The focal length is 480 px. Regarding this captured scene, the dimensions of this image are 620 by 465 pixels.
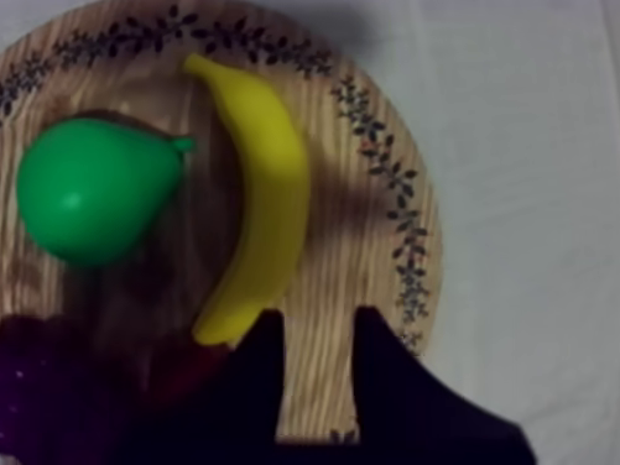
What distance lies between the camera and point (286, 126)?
0.731ft

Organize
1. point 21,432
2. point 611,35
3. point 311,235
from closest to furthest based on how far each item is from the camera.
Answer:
point 21,432 → point 311,235 → point 611,35

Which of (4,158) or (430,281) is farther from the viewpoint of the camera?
(430,281)

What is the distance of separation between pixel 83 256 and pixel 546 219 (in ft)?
0.974

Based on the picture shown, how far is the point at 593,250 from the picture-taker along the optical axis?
0.338 m

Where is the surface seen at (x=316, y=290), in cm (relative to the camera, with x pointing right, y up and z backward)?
(0.3, -3.2, -27.0)

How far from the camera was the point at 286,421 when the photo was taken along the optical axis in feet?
0.889

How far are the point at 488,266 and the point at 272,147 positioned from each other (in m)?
0.172

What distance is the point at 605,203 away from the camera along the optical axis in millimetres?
338

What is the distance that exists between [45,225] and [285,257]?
0.364 feet

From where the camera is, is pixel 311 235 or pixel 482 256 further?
pixel 482 256

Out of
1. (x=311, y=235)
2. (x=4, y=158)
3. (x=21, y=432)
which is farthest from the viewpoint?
(x=311, y=235)

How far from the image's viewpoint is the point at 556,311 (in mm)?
333

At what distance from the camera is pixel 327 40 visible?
24.8 centimetres

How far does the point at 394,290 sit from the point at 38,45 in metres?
0.241

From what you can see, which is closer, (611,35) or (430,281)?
(430,281)

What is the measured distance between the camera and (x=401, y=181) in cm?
27.0

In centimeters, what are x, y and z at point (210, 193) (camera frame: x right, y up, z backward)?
(-5.2, 2.0, -24.9)

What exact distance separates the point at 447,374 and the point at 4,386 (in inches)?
10.55

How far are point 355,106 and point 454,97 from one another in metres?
0.072

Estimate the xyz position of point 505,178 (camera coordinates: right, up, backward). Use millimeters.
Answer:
(130, 36, -302)

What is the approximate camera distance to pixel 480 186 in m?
0.296

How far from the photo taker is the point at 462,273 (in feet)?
0.987
